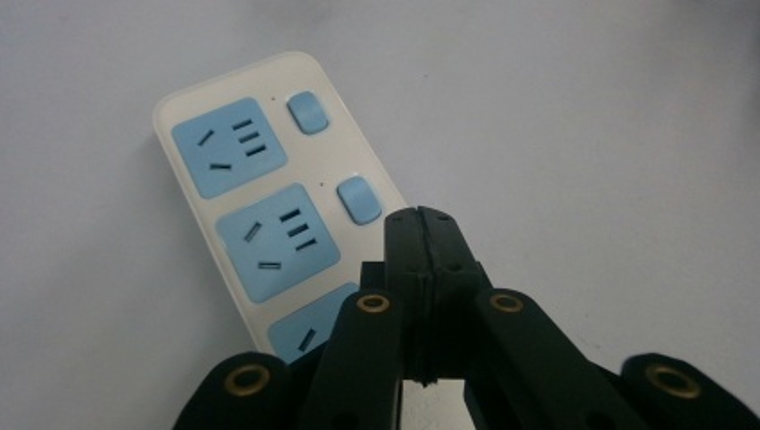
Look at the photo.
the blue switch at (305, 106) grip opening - 0.5 in
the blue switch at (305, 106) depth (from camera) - 6.1 in
